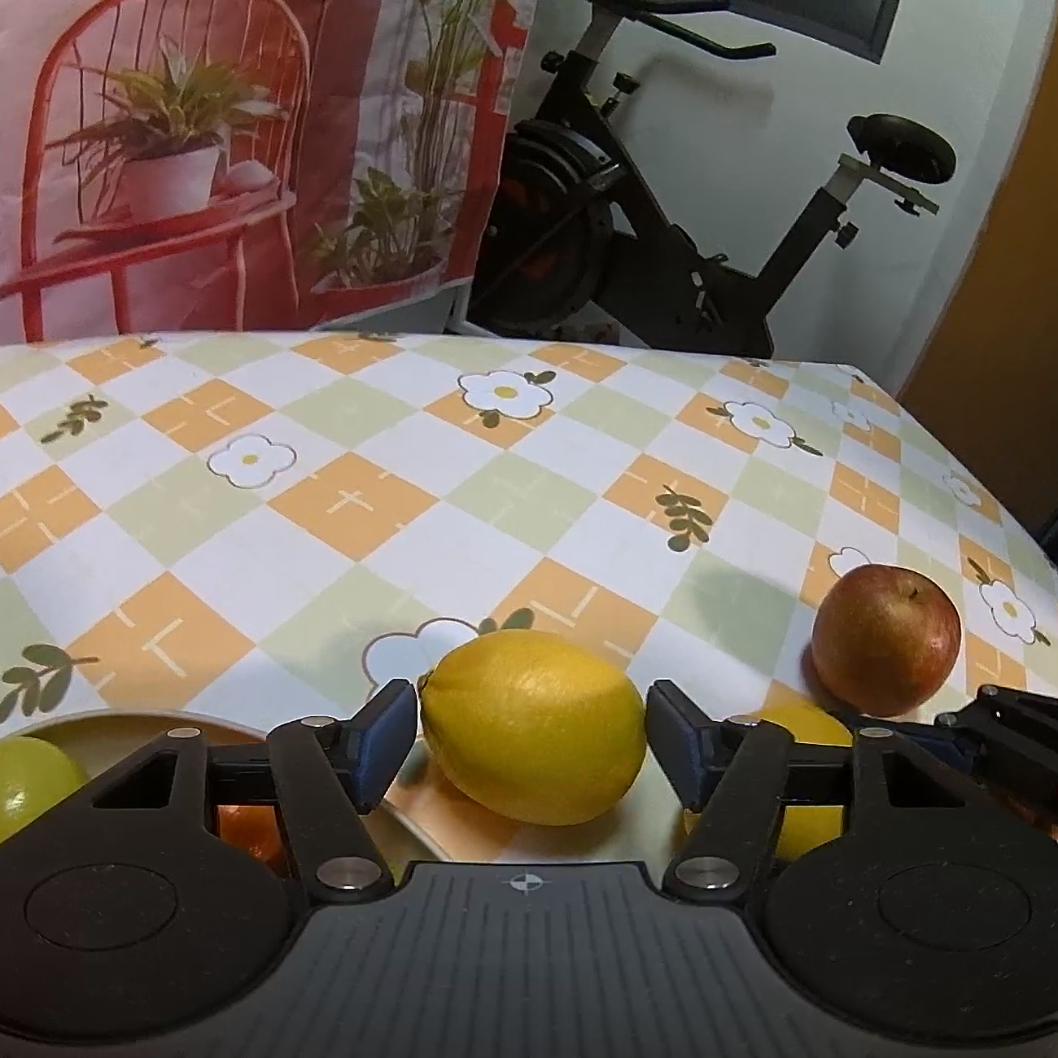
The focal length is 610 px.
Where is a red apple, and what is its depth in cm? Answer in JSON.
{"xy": [885, 637], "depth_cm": 19.9}
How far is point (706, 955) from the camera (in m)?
0.047
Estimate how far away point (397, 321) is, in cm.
112.2
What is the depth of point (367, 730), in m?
0.109
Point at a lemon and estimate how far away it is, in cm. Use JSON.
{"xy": [532, 725], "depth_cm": 13.5}
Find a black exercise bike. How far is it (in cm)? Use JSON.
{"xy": [555, 255], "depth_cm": 121.7}
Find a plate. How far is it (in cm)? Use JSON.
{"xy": [98, 744], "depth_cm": 13.7}
